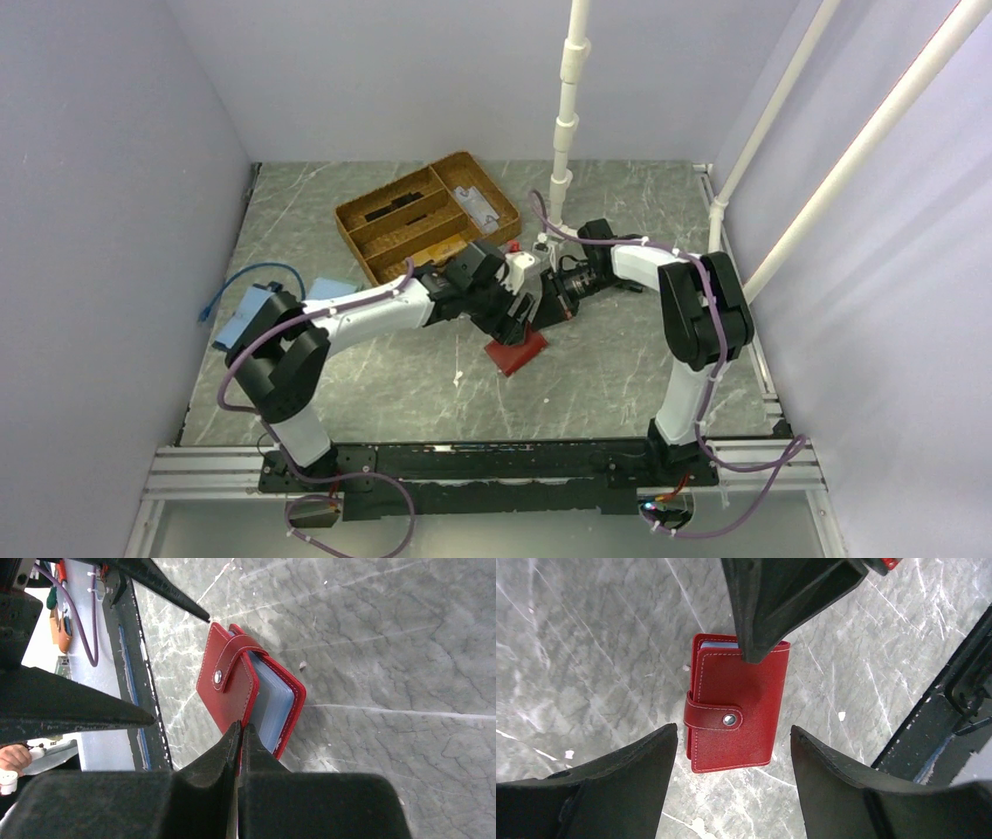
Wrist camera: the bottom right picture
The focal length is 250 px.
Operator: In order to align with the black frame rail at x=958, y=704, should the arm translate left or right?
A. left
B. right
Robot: B
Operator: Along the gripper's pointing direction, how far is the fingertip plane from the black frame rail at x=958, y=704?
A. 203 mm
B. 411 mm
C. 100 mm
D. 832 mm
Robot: C
